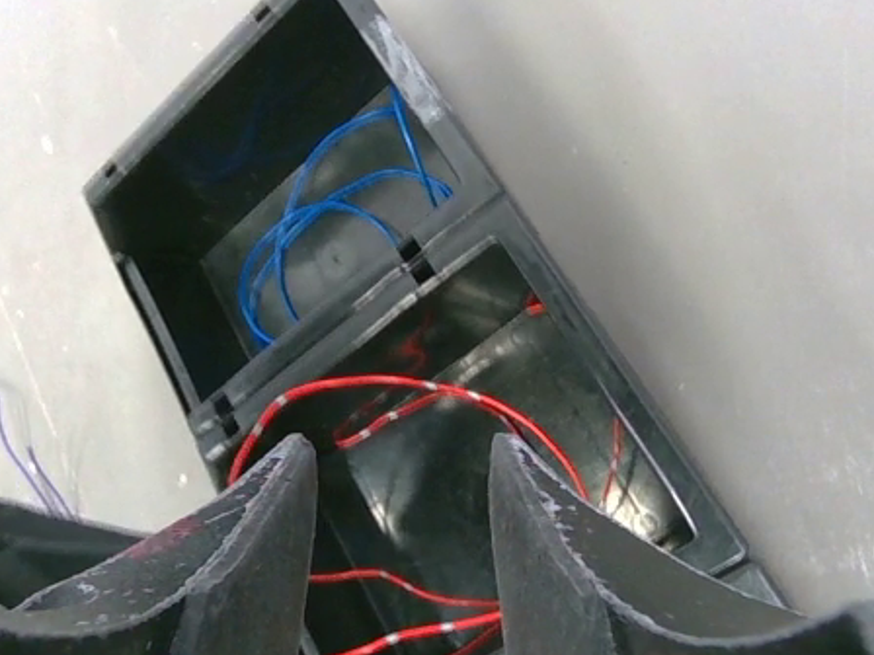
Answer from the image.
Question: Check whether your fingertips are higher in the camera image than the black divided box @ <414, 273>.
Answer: no

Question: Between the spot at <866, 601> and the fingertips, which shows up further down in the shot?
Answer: the spot at <866, 601>

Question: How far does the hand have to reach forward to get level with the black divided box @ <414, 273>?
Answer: 0.092 metres

